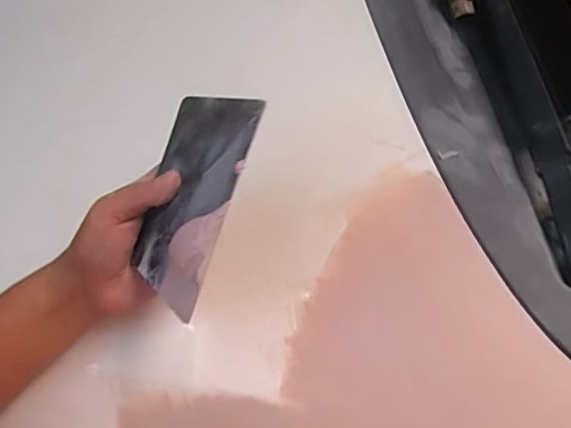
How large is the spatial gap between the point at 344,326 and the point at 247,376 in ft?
0.279

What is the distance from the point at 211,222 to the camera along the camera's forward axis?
32.4 cm

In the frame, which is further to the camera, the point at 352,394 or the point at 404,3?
the point at 404,3

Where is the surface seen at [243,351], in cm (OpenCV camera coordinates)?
(-3.4, 10.8, 41.8)

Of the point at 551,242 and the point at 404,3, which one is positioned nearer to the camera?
the point at 551,242

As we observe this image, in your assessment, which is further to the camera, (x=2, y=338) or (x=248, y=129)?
(x=2, y=338)

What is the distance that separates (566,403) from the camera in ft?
1.253

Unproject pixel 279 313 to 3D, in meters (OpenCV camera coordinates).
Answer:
(-0.006, 0.079, 0.426)

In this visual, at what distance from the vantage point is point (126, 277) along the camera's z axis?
1.275 ft

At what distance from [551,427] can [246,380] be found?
211mm

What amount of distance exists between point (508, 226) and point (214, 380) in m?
0.257

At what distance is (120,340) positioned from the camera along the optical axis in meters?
0.439

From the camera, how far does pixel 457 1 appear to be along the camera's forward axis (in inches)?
21.14

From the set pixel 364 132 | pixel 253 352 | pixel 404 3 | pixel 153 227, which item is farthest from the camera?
pixel 404 3

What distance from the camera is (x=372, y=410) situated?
39.8 cm

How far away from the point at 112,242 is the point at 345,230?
7.41 inches

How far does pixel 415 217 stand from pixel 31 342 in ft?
1.065

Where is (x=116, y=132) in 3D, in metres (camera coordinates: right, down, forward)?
(-0.335, -0.160, 1.038)

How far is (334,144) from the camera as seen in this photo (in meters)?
0.471

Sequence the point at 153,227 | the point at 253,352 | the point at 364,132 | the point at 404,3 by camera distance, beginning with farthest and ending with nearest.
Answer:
the point at 404,3, the point at 364,132, the point at 253,352, the point at 153,227

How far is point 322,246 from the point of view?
44.5 cm

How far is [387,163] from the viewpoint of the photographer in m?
0.467

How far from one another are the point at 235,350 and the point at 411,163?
213mm
